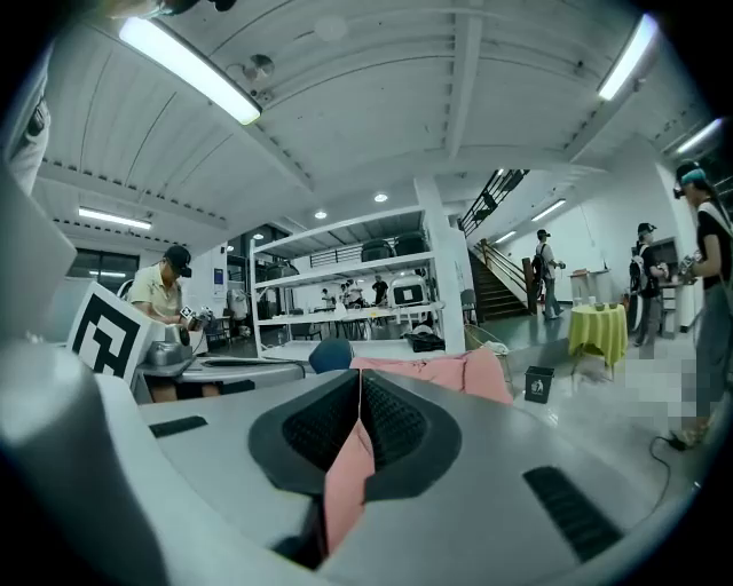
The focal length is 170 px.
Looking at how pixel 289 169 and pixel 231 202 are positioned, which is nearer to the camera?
pixel 289 169

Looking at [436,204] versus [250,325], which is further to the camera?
[250,325]

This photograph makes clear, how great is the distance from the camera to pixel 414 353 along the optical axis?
55.99 inches

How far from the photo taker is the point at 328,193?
2.157 meters

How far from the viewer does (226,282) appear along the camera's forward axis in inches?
171.45

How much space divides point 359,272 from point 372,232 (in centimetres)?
46.6

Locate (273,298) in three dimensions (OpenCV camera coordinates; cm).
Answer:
(-352.2, 36.2, 619.6)

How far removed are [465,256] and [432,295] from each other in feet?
6.360

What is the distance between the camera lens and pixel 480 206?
478.9 centimetres

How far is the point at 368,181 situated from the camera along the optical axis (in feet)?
6.595

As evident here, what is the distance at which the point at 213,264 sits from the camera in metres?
3.937

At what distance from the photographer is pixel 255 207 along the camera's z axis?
246.1cm

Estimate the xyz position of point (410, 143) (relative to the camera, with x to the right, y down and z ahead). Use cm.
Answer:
(54.0, -171.3, 165.0)

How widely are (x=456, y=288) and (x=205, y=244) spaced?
4651mm

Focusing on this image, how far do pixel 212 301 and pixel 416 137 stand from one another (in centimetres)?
577.9

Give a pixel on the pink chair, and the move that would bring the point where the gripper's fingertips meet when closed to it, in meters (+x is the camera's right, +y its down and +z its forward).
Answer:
(442, 374), offset (0.327, 0.301, 0.527)

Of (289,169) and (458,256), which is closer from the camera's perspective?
(289,169)

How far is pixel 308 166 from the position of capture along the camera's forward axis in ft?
6.138
